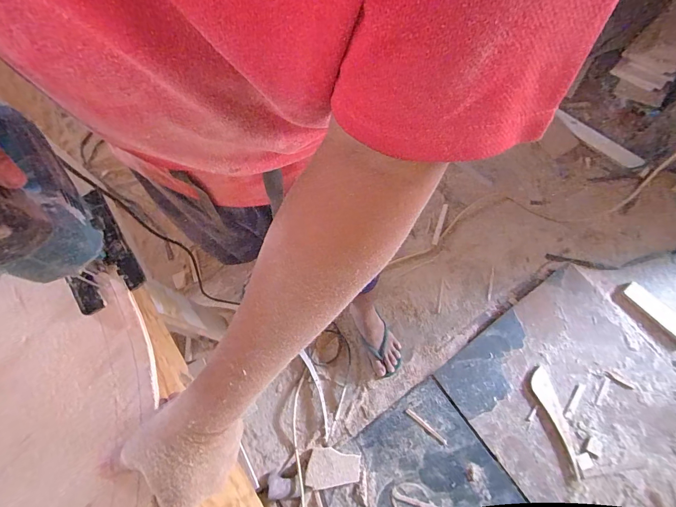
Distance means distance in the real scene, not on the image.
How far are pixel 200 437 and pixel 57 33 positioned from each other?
26.6cm

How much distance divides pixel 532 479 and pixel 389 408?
1.361 feet

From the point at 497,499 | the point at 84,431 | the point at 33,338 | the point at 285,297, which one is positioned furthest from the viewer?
the point at 497,499

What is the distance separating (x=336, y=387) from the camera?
42.77 inches

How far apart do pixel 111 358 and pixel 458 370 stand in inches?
37.82

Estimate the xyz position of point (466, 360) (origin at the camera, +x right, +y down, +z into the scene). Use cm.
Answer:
(39.2, 32.5, 108.0)

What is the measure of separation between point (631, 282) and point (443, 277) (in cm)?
57.7

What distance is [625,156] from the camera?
1.292m

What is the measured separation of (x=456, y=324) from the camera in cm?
113.0

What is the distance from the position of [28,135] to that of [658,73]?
1.729 metres

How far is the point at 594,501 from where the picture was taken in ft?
3.065

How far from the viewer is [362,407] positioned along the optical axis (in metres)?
1.062

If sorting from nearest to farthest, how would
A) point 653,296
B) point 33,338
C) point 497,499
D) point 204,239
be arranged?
point 33,338 < point 204,239 < point 497,499 < point 653,296

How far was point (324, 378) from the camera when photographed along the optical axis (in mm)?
1097

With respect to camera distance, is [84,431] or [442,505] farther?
[442,505]

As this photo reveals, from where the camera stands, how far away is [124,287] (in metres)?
0.381

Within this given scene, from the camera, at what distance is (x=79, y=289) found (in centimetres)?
37.5

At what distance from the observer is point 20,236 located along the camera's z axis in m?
0.257

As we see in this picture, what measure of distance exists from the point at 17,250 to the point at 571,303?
1.291m

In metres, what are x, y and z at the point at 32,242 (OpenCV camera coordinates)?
(-0.230, -0.008, 0.266)

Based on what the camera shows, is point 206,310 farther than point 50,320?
Yes

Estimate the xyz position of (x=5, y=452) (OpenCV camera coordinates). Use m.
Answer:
(-0.302, 0.181, 0.322)

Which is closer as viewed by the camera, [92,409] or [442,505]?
[92,409]
